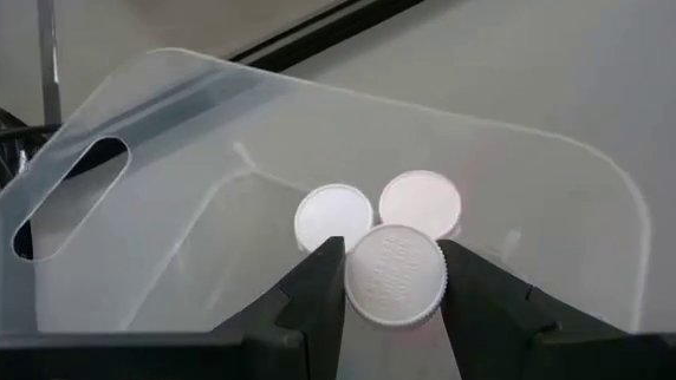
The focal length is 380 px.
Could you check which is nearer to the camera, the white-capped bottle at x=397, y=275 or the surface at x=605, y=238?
white-capped bottle at x=397, y=275
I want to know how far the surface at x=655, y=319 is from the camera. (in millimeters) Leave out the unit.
153
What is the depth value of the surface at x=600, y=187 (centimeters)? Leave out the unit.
18.4
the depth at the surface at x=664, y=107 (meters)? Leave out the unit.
0.196
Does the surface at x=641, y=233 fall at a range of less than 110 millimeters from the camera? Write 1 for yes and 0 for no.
0
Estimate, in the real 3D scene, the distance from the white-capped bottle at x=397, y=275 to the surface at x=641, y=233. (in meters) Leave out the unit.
0.148
